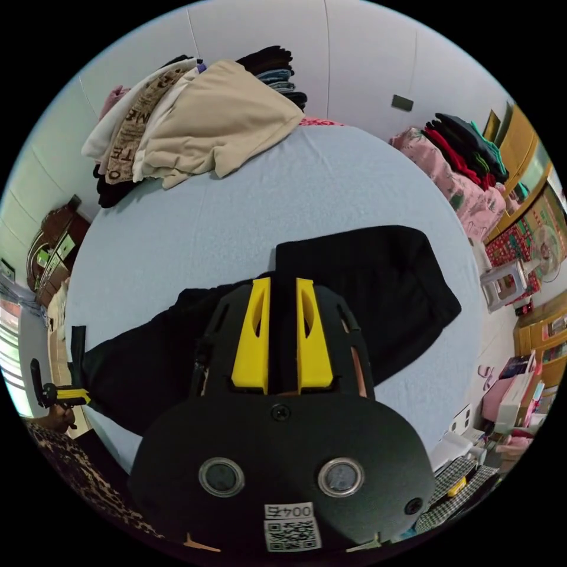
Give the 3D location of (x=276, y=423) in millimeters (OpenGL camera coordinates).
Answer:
(-2, -43, -42)

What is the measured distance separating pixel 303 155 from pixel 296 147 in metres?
0.059

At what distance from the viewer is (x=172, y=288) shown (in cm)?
25.6

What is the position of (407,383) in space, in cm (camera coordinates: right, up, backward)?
(18.2, -13.8, -17.5)

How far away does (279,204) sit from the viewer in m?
0.290

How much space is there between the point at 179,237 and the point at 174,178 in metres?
0.233

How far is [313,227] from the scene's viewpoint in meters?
0.266

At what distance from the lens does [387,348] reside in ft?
0.622

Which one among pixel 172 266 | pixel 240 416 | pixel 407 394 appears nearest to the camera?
pixel 240 416

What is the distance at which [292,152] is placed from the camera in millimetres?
358

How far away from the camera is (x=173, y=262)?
0.900 feet

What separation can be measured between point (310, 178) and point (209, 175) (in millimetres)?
270

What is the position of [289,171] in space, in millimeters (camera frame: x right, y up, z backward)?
(16, 272, -326)

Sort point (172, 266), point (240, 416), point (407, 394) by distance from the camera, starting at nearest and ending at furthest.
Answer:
1. point (240, 416)
2. point (407, 394)
3. point (172, 266)

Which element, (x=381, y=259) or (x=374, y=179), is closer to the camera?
(x=381, y=259)

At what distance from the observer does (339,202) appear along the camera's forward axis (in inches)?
11.08

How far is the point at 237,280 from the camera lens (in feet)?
0.806

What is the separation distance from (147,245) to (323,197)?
1.343 feet

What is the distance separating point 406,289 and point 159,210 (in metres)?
0.571

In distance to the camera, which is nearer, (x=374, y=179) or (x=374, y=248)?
(x=374, y=248)

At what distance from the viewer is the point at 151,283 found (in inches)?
10.48

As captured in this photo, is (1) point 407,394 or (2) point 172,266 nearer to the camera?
(1) point 407,394

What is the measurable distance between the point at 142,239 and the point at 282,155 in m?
0.425
